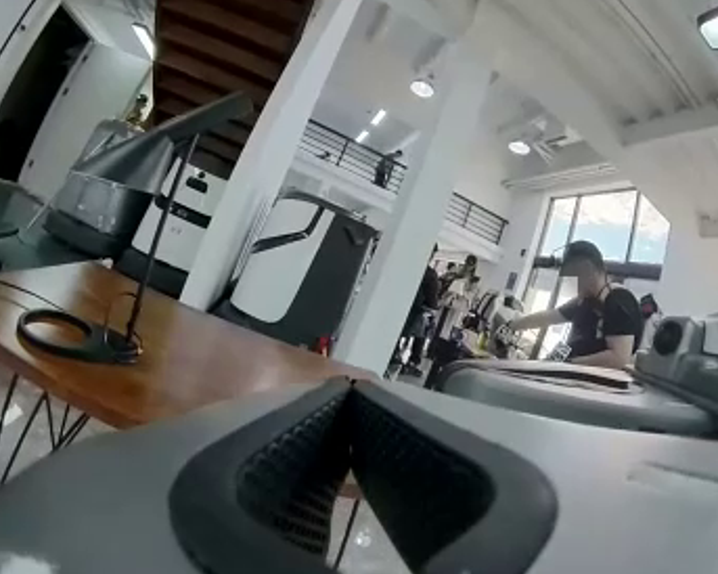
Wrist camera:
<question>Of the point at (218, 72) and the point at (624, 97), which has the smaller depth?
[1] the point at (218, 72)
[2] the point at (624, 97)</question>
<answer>2</answer>
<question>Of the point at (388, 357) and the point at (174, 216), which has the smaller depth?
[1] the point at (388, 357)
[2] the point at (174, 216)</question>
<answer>1</answer>
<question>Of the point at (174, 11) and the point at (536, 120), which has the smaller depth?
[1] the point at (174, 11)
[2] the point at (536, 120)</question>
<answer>1</answer>
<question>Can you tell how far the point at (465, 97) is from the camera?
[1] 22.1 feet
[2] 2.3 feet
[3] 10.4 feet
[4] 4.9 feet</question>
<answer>4</answer>
